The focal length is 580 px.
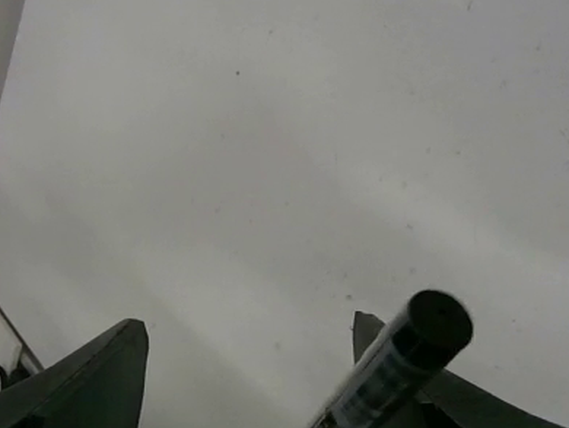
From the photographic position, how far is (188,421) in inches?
14.37

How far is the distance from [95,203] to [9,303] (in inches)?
6.89

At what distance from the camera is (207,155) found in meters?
0.373

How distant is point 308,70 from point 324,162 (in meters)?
0.054

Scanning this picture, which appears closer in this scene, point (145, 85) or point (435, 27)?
point (435, 27)

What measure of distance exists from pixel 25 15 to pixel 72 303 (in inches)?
11.48

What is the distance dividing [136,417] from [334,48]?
0.766 ft

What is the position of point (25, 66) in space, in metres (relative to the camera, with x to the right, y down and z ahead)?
(-0.248, -0.141, 0.553)

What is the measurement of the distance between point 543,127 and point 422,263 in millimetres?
77

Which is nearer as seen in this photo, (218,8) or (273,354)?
(273,354)

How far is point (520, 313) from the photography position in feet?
0.785

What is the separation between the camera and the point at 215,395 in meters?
0.352

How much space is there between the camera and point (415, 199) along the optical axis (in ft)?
0.904

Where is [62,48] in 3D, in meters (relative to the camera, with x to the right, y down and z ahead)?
(-0.195, -0.144, 0.509)

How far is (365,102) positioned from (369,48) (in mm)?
27

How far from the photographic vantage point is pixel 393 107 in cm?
28.8

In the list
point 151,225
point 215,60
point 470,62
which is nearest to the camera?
point 470,62

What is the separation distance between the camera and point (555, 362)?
0.229 metres

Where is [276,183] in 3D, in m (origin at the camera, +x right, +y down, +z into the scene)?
(-0.005, -0.017, 0.332)

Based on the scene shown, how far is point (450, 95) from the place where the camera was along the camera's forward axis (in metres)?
0.269

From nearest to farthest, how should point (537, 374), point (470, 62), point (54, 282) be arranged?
point (537, 374), point (470, 62), point (54, 282)

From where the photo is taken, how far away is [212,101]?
373 millimetres

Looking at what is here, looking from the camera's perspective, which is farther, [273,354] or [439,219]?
[273,354]
